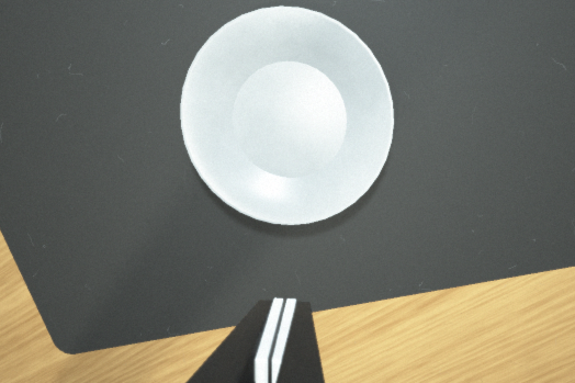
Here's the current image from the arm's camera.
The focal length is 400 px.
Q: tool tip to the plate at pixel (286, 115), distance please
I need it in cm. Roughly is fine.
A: about 27 cm
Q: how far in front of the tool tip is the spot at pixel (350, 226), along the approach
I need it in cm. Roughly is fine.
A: about 27 cm
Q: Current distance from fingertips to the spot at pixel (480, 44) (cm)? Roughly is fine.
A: about 31 cm
